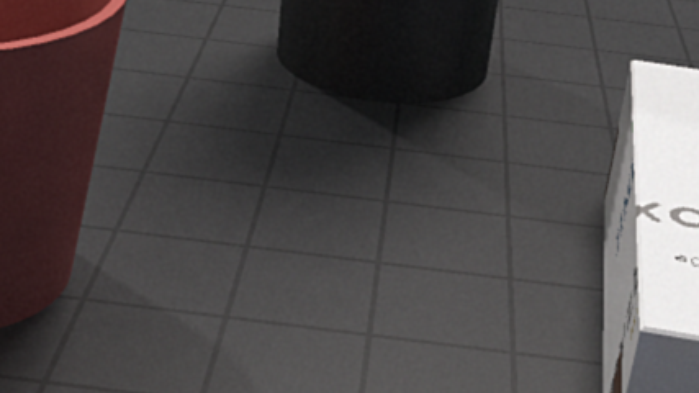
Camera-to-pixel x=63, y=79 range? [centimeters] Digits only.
31.0

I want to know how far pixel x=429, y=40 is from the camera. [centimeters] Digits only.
47.1

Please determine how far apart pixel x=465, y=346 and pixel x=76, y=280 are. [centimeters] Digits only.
10.0

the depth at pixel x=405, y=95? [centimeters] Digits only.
47.8

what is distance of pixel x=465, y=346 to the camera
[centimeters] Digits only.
35.2

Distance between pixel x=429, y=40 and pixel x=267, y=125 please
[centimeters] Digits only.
6.2

